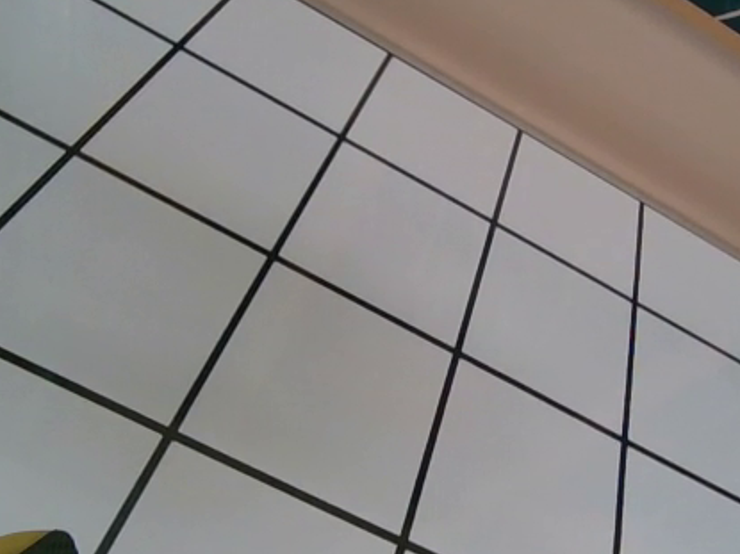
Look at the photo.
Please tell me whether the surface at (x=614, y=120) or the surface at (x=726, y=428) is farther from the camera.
surface at (x=614, y=120)
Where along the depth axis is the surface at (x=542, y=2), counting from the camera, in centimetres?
44.9
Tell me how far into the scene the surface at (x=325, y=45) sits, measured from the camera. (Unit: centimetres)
44.4
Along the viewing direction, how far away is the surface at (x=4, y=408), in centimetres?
25.0
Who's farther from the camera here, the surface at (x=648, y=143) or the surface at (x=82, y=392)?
surface at (x=648, y=143)
